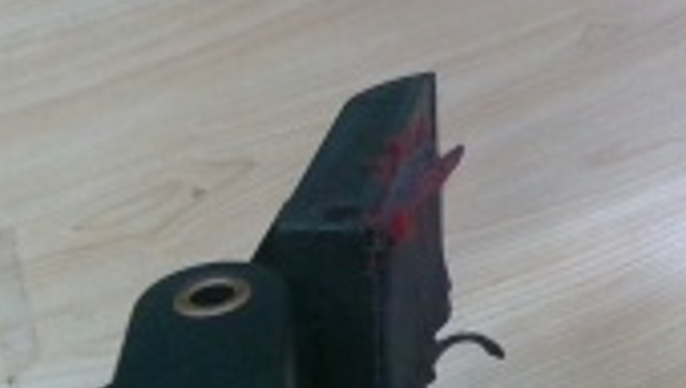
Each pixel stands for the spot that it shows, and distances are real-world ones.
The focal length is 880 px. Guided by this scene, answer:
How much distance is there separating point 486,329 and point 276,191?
88 millimetres

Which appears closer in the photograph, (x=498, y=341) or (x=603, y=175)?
(x=498, y=341)

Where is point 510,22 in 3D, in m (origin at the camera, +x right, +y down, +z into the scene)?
(0.068, -0.070, 0.347)

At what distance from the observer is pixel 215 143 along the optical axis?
0.327 m

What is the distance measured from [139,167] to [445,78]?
114 millimetres

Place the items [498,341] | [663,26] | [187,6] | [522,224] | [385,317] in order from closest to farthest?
1. [385,317]
2. [498,341]
3. [522,224]
4. [663,26]
5. [187,6]

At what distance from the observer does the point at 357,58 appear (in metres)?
0.344

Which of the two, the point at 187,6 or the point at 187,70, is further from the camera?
the point at 187,6

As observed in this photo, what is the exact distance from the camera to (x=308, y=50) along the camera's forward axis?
35.0cm

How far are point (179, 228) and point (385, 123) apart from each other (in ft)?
0.723

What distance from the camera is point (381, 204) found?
0.260 feet

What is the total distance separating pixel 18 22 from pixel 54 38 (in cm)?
2.0

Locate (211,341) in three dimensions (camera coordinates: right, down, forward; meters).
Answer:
(-0.009, 0.011, 0.070)

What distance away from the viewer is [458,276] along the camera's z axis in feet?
0.920

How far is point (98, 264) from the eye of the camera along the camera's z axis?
302mm

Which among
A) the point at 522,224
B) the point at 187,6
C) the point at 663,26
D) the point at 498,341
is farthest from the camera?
the point at 187,6

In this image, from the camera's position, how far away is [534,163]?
0.302 m

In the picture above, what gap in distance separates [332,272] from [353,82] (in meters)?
0.265

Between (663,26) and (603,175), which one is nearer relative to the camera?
(603,175)

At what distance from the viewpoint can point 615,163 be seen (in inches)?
11.71

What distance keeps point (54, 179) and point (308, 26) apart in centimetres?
10.9

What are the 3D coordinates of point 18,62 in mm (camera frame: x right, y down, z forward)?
(-122, -52, 364)

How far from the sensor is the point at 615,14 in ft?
1.124
